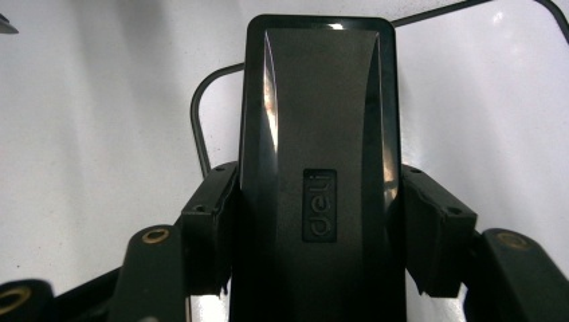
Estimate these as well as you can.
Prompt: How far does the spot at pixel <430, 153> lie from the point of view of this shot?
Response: about 0.116 metres

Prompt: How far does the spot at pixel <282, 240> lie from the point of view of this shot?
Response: about 0.074 metres

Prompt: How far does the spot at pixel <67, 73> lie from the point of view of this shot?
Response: about 0.134 metres

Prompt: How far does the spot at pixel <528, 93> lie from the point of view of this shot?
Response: about 0.119 metres

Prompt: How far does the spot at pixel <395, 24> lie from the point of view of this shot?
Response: about 0.128 metres

